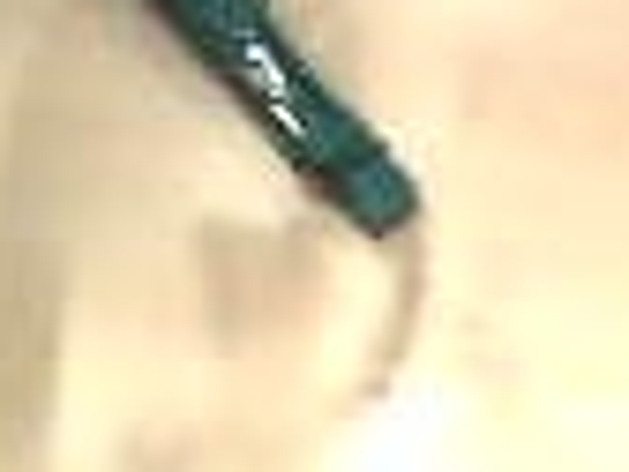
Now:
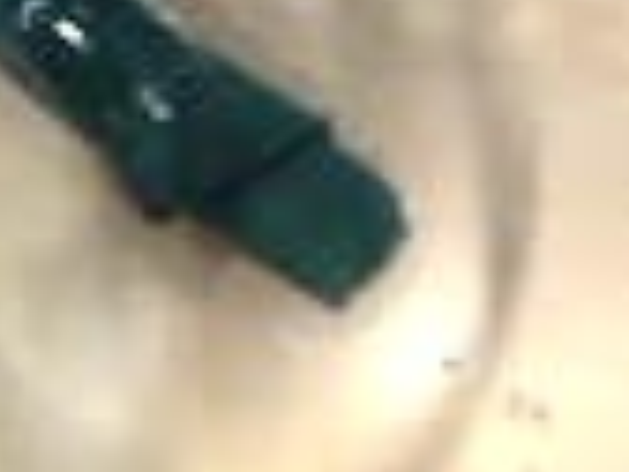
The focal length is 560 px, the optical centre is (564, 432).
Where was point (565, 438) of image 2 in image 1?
[492, 345]
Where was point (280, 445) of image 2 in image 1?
[327, 319]
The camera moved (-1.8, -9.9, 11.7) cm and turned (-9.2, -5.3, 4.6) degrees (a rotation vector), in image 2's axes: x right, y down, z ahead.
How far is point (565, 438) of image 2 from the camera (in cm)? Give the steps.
In image 1: (492, 345)
Lens distortion: small
Corrected for the turn = (492, 345) rotated by (9.2, 5.3, -4.6) degrees = (532, 255)
Parallax in y = 255 − 438 = -183 px
Pixels from centre = 255 − 432 = -177 px
Depth = (focal length × move down − pixels from centre × move ahead) ÷ parallax = (560 × (-9.9) − (-177) × 11.7) ÷ (-183) = (-5544 − (-2070.9)) ÷ (-183) = -3473.1 ÷ (-183) = 19.0 cm
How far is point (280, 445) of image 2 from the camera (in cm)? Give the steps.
In image 1: (327, 319)
Lens distortion: too large to triangulate
Depth ≈ 16.1 cm
